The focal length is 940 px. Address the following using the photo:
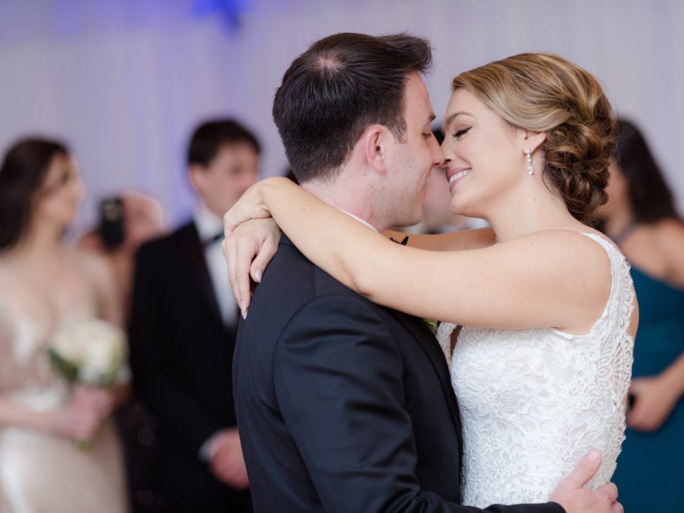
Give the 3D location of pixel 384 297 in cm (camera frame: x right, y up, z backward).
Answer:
(9, -8, -187)

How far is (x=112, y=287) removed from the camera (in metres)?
4.54

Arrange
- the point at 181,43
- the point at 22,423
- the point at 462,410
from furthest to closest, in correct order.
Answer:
the point at 181,43, the point at 22,423, the point at 462,410

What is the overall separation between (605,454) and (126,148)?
657cm

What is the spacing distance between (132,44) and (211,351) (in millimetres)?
4630

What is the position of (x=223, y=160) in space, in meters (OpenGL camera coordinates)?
(-0.57, 0.46, -4.47)

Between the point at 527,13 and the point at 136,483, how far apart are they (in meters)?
4.59

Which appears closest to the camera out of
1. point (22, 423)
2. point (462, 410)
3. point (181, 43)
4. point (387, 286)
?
point (387, 286)

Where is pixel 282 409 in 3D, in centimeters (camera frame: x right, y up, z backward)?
(-11, -29, -179)

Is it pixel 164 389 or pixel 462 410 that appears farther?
pixel 164 389

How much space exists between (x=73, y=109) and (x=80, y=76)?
11.2 inches

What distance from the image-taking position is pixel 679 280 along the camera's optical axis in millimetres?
4032

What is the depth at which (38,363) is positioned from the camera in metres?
4.15

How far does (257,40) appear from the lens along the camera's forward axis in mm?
7748

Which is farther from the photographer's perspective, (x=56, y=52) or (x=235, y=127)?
(x=56, y=52)

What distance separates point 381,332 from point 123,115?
6.70 metres

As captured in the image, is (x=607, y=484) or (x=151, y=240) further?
(x=151, y=240)

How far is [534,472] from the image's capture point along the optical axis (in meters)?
2.07

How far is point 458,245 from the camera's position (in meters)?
2.56

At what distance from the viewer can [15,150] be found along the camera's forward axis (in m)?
4.16

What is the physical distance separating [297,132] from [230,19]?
6.04 meters

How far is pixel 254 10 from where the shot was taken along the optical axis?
773cm

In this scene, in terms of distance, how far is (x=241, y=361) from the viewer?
195 cm
